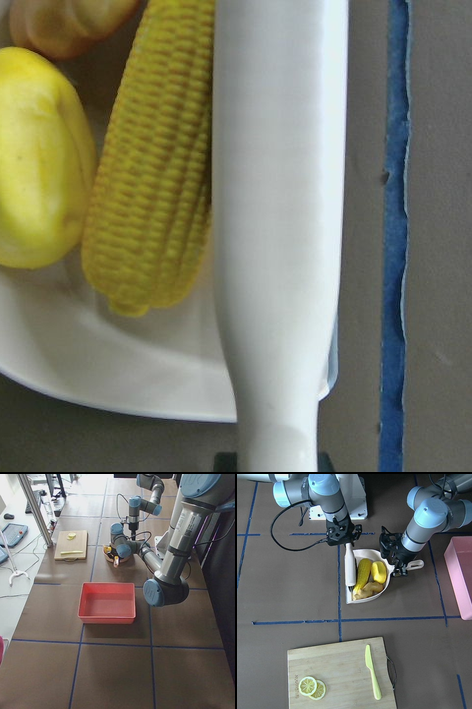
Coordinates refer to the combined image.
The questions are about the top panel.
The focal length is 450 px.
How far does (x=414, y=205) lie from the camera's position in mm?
195

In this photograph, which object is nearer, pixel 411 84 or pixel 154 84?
pixel 154 84

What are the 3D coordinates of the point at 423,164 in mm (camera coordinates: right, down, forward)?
(79, -30, 193)

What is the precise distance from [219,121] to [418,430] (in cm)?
16.5

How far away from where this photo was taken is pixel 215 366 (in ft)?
0.713

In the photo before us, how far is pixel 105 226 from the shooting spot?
6.81 inches

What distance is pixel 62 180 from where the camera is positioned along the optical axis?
0.597ft

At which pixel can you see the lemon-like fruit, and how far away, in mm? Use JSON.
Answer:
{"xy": [19, 157], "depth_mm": 174}

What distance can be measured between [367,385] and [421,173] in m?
0.096

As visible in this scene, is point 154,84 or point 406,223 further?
point 406,223

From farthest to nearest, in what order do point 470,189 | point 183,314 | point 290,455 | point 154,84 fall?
point 183,314, point 470,189, point 154,84, point 290,455

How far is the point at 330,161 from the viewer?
0.355 ft

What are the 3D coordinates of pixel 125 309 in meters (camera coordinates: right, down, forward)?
(-0.043, 0.029, 0.179)

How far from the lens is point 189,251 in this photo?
0.172 meters

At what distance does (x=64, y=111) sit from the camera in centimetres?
18.5

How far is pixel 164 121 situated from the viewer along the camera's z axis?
164 millimetres

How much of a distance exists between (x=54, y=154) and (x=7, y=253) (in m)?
0.046

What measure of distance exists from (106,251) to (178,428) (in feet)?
0.351

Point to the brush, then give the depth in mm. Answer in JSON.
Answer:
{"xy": [280, 246], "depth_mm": 105}

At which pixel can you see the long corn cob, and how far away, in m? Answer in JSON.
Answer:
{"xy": [157, 167], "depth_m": 0.166}
